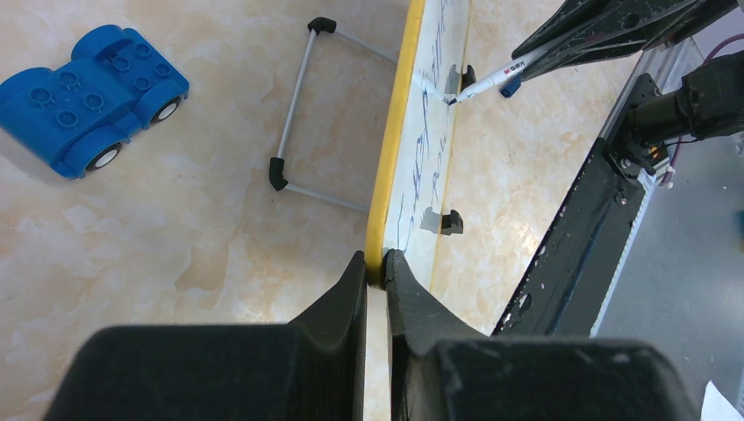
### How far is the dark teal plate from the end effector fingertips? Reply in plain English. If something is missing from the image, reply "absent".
absent

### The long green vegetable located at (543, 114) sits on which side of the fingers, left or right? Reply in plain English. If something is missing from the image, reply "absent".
absent

